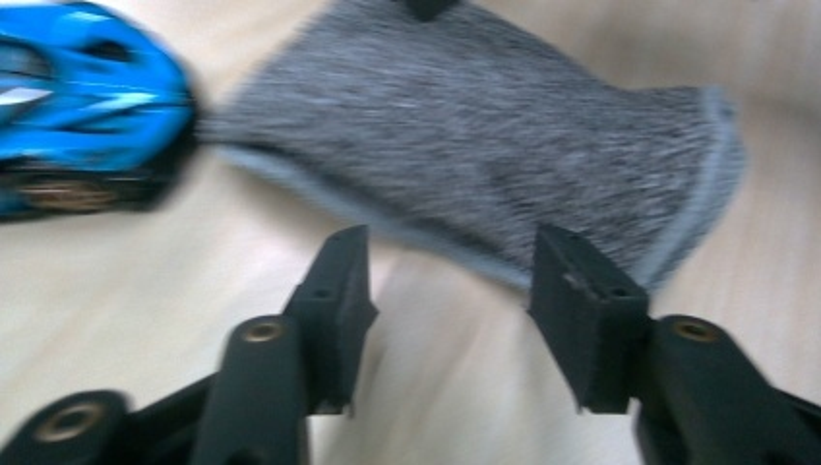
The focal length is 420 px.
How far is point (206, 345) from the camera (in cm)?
12.1
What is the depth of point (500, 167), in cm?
14.3
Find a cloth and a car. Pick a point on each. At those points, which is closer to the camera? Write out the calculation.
Cloth: at (485, 146), depth ≈ 14.5 cm
Car: at (86, 107), depth ≈ 12.5 cm
Comparison: 12.5 < 14.5
Closer to the camera: car
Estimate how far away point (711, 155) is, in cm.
15.8
